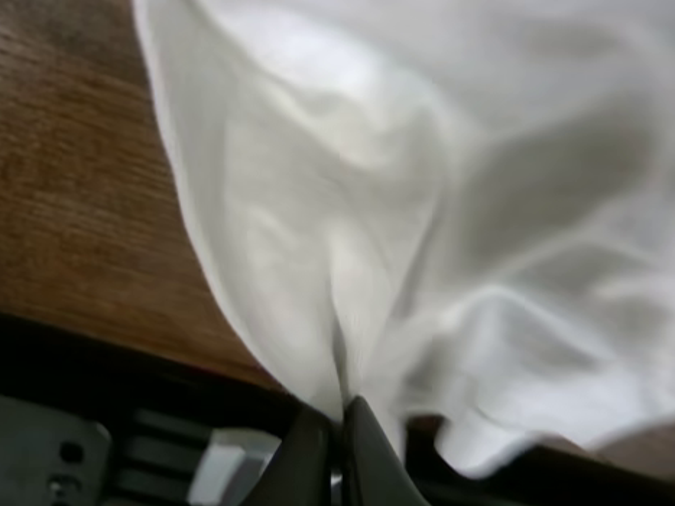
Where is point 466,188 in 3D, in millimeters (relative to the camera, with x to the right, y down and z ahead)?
(31, -15, 113)

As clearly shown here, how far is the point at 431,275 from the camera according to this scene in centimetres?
12.5

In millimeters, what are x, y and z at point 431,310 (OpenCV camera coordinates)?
(26, 16, 129)

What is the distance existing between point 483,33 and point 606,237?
6.2cm

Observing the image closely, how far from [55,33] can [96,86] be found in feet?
0.04

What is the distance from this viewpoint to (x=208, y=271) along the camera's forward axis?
0.12 meters

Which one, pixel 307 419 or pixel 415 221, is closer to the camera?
pixel 307 419

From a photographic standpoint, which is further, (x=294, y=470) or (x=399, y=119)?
(x=399, y=119)

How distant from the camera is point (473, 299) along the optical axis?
0.418ft

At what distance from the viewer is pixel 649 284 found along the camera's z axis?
12.5 cm

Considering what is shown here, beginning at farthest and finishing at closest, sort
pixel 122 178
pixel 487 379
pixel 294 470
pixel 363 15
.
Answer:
pixel 487 379, pixel 122 178, pixel 363 15, pixel 294 470

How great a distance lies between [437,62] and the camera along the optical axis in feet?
0.31

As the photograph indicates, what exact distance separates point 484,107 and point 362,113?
0.088 feet

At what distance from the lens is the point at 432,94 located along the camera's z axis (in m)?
0.10

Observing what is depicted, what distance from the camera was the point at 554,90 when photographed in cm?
9.9

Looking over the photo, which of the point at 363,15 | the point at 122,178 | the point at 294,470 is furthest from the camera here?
the point at 122,178

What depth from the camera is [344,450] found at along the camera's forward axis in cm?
7.3

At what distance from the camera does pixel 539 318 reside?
0.430 feet

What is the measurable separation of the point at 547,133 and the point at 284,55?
6.1cm

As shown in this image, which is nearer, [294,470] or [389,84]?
[294,470]

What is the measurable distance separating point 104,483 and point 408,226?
0.11 m

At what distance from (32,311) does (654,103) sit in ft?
0.56

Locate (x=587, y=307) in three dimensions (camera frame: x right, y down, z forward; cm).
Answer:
(7.0, 1.5, 13.0)
